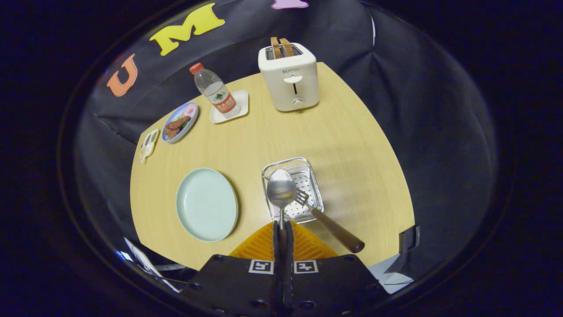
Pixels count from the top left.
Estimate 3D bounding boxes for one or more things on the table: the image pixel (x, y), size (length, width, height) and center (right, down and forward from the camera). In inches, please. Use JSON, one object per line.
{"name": "light green plate", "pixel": [207, 204], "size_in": [8.4, 7.8, 0.7], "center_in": [-7.7, 5.2, 11.3]}

